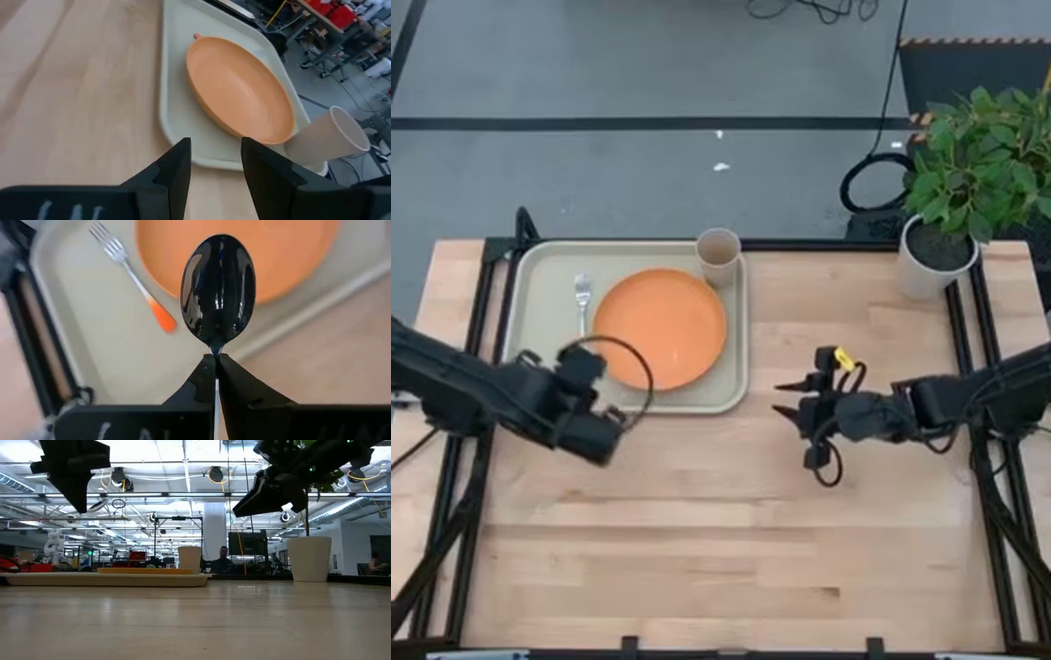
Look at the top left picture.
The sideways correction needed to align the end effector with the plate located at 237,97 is 67 mm right.
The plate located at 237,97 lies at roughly 370 mm from the camera.
